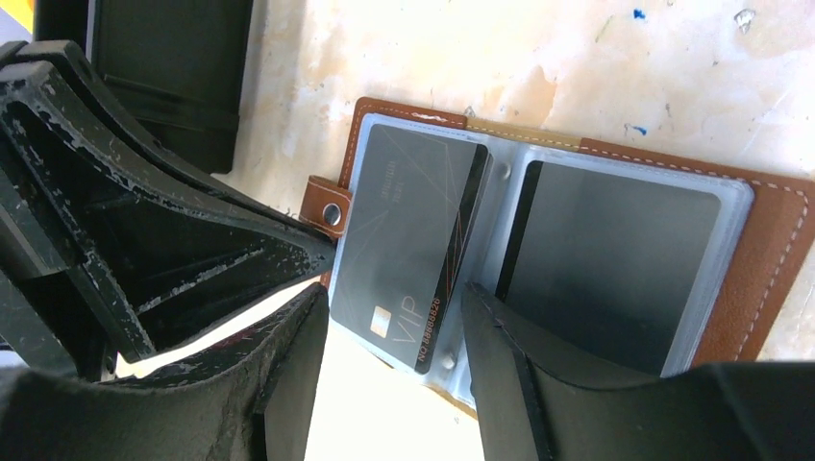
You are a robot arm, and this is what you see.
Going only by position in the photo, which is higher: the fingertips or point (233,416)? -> the fingertips
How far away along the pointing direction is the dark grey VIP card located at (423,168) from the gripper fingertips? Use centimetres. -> approx. 3.8 centimetres
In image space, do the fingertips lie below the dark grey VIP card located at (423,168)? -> yes
